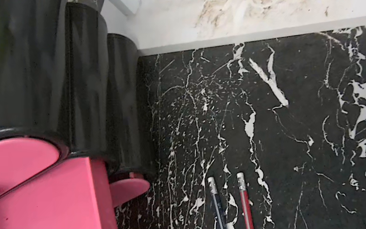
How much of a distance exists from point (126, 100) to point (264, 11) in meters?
0.198

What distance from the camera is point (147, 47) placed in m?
0.474

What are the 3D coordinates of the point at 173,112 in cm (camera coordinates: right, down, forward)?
(-0.8, -0.1, 41.8)

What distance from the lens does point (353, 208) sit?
25.1 cm

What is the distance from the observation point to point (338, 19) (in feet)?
1.007

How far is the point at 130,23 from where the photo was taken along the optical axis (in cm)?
51.6

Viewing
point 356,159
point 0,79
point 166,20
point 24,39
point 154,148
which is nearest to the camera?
point 356,159

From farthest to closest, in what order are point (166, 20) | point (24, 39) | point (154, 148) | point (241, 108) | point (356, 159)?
point (166, 20) → point (154, 148) → point (241, 108) → point (24, 39) → point (356, 159)

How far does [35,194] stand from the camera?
38.4 cm

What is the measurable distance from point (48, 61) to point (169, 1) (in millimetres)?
214

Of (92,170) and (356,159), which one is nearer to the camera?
(356,159)

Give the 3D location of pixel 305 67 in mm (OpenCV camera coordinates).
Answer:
(138, -50, 328)

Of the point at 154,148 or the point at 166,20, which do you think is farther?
the point at 166,20

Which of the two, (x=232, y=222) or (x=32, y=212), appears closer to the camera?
(x=232, y=222)

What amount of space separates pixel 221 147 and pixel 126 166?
0.105 m

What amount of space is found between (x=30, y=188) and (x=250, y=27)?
1.012 feet

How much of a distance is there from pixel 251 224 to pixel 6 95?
24.2 centimetres

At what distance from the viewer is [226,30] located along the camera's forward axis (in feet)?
1.298

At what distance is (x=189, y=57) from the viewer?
0.436m

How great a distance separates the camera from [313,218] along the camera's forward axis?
10.60 inches

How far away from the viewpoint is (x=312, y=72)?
0.320 m

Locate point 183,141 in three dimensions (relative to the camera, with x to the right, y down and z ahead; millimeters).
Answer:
(4, 32, 391)

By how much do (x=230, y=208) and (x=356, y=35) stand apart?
0.723 ft
